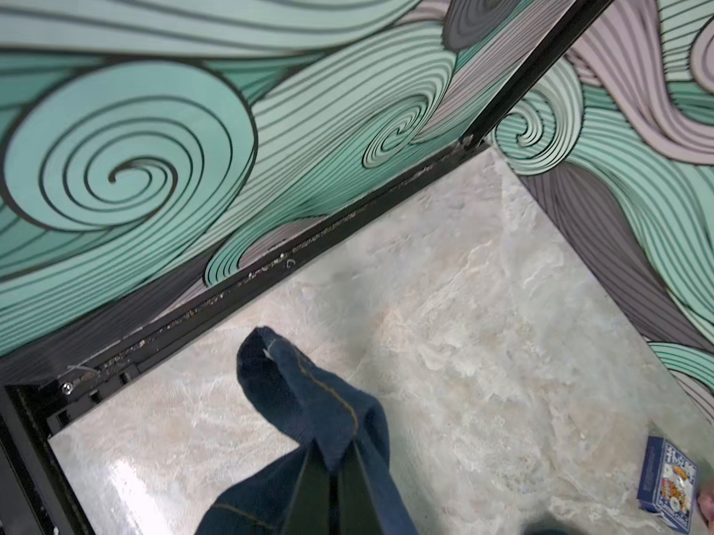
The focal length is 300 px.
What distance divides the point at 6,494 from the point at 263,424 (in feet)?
0.731

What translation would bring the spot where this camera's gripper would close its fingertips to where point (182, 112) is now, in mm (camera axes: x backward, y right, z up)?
(-67, -87, 133)

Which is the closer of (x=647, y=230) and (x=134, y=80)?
(x=134, y=80)

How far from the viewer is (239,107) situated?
18.4 centimetres

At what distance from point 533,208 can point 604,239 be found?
11.7cm

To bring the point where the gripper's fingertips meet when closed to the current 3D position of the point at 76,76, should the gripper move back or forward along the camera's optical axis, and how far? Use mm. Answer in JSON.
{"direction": "forward", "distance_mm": 22}

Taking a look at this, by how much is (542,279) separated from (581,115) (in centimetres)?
23.3

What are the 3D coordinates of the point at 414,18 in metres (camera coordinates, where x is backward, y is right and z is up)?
(-0.228, 0.041, 0.169)

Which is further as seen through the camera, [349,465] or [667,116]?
[667,116]

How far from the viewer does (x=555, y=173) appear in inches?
21.40

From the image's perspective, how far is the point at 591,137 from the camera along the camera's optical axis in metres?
0.488

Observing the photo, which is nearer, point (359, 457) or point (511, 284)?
point (359, 457)

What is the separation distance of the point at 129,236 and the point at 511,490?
482mm

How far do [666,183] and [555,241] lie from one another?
13.9cm

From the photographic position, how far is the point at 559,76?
479 millimetres

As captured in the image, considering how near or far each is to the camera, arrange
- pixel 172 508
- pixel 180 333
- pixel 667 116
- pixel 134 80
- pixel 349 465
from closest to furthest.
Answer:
1. pixel 349 465
2. pixel 134 80
3. pixel 172 508
4. pixel 180 333
5. pixel 667 116

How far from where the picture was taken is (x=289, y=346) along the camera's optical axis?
107mm

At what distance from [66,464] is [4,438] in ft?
0.193

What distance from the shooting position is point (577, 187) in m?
0.531

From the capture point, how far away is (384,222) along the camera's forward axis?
0.439 m

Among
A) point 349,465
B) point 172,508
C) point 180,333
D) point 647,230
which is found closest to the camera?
point 349,465

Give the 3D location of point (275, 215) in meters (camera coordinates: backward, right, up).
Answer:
(-0.343, -0.096, 0.056)

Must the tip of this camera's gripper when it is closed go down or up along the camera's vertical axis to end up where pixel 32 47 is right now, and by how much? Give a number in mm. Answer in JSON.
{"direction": "up", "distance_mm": 127}

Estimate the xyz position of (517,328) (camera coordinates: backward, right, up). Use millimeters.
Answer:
(-459, 230, -84)

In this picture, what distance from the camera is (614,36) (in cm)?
42.2

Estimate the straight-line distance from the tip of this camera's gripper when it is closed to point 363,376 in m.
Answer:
0.279

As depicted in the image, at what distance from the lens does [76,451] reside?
0.251 metres
